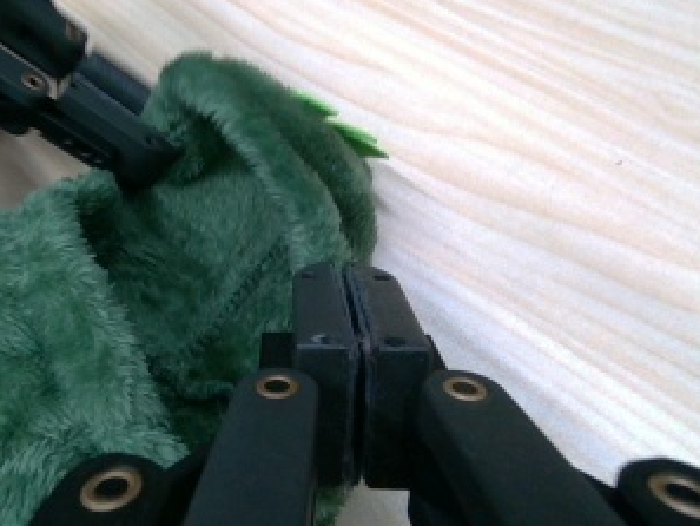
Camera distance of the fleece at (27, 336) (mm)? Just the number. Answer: 109
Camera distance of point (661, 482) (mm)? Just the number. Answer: 58
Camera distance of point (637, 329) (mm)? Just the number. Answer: 160
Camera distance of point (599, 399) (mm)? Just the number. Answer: 150
